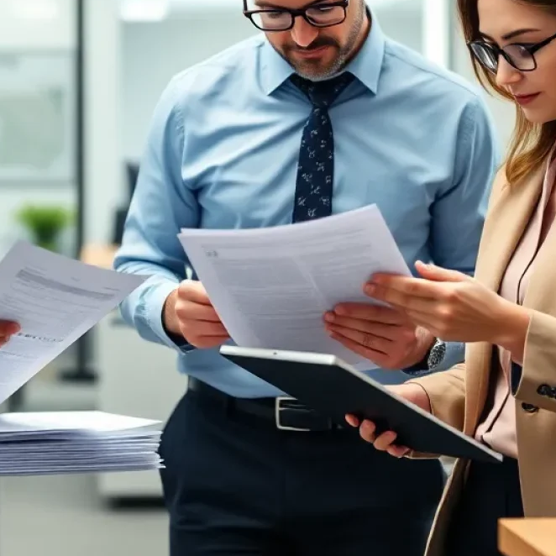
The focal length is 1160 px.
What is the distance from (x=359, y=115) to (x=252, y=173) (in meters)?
0.18

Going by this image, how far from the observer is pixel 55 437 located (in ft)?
4.97

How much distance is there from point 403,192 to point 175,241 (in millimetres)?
367

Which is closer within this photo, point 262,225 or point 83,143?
point 262,225

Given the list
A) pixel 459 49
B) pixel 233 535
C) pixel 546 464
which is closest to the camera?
pixel 546 464

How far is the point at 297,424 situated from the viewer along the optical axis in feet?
5.44

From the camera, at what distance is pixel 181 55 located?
639cm

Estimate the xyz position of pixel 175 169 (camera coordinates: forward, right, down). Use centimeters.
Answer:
(181, -16, -17)

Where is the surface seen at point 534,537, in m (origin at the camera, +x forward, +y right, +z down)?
(1.15, 0.25, 0.25)

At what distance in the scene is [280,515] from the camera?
166 centimetres

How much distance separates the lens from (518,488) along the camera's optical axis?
145 centimetres

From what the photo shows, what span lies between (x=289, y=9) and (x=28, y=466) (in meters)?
0.71

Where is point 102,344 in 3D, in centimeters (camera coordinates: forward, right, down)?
(443, -67, 25)

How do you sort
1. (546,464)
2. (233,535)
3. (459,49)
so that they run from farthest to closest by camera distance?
(459,49)
(233,535)
(546,464)

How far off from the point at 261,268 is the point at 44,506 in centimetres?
353

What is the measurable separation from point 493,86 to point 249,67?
43cm

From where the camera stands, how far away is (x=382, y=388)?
1.24m

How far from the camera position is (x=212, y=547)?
5.60 feet

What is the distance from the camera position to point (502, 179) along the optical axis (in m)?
1.61

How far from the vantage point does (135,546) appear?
4104mm

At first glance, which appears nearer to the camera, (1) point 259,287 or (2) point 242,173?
(1) point 259,287

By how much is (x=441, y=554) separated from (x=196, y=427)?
417mm

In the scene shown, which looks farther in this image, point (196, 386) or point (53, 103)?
point (53, 103)
